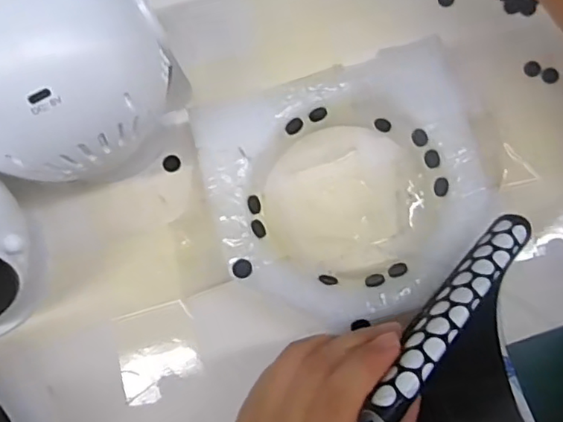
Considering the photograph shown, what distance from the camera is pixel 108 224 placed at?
0.348m

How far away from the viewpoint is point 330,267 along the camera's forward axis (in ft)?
1.097

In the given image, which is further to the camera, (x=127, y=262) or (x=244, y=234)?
(x=127, y=262)

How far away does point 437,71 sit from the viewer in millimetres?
309

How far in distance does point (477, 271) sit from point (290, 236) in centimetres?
12.0

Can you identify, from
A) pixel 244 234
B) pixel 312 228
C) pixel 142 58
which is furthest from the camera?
pixel 312 228

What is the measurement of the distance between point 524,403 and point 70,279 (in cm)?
26.9

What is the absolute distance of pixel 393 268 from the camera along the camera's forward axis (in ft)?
0.991

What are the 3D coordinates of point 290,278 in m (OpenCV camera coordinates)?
(0.005, 0.036, 0.301)

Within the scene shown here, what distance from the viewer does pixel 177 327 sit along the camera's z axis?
0.331m

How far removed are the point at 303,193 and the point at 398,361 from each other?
0.142 metres

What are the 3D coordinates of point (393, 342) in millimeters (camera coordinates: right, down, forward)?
(45, 53, 227)

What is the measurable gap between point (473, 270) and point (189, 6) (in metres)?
0.237

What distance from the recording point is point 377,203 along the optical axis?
13.34 inches

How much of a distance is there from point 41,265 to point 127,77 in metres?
0.137

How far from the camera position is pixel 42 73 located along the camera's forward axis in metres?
0.255

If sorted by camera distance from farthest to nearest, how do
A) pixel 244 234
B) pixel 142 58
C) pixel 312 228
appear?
pixel 312 228
pixel 244 234
pixel 142 58

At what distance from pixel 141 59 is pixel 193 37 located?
0.100 m

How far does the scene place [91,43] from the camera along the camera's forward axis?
0.261m

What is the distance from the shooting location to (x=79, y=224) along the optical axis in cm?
34.8

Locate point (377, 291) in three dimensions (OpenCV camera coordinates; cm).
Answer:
(5.0, 4.2, 29.7)

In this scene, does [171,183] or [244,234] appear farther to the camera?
[171,183]
